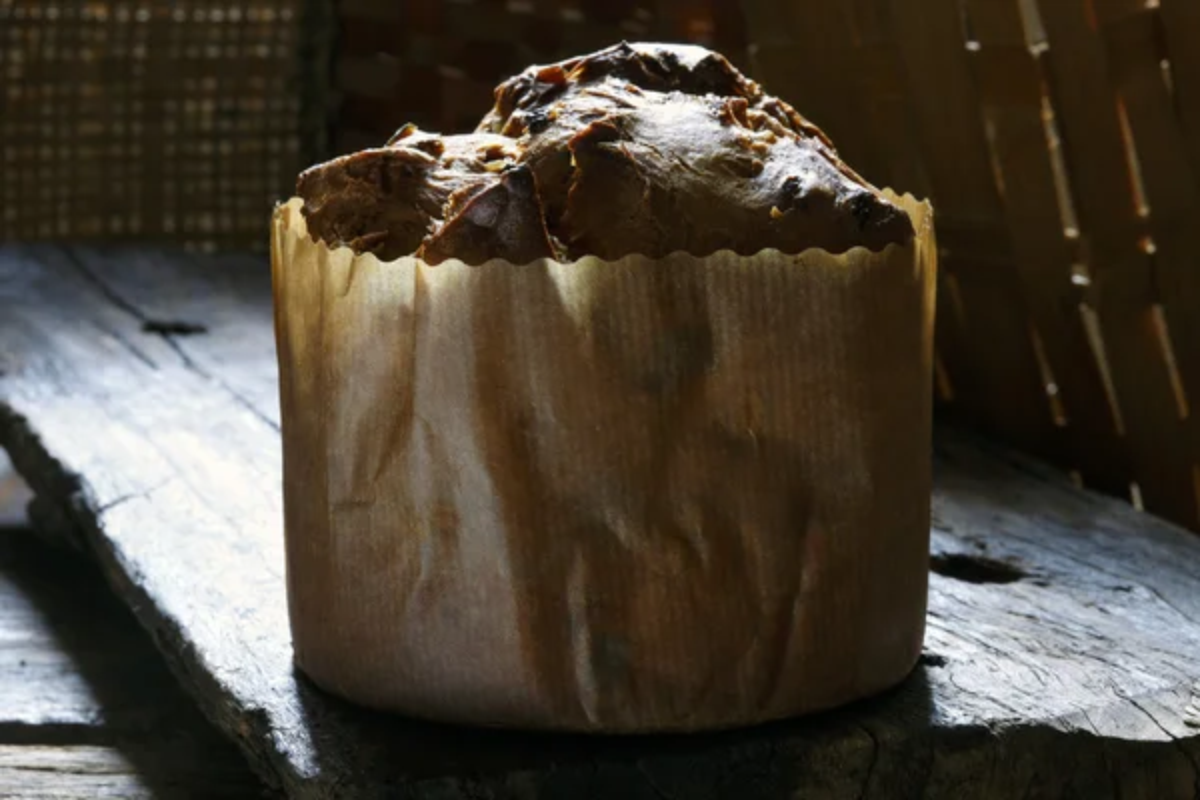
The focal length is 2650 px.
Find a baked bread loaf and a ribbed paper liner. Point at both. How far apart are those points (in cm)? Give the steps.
Baked bread loaf: at (609, 171), depth ≈ 54.8 cm
Ribbed paper liner: at (609, 481), depth ≈ 54.1 cm
Gap across the image ≈ 6.4 cm
Depth gap = 54.8 − 54.1 = 0.7 cm
Straight-line distance = √(gap across the image² + depth gap²) = √(6.4² + 0.7²) = 6.4 cm
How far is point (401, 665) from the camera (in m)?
0.559
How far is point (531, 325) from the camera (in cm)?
53.6
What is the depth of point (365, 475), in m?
0.560
